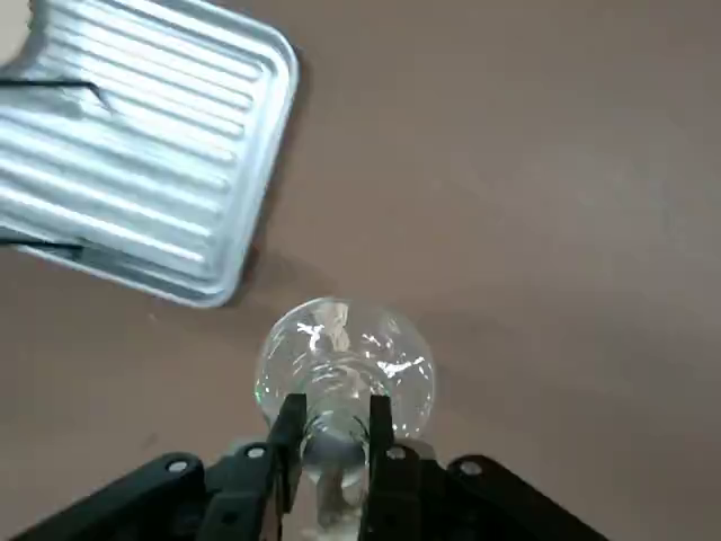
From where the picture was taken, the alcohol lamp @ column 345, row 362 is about 0.187 metres away.
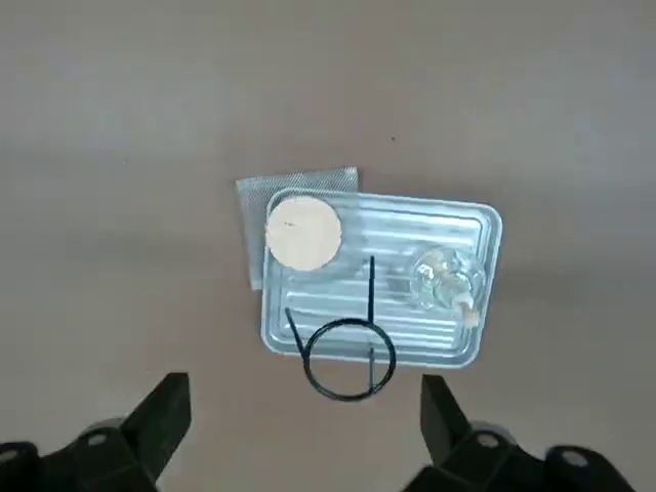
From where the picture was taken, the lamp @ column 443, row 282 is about 0.457 metres away.
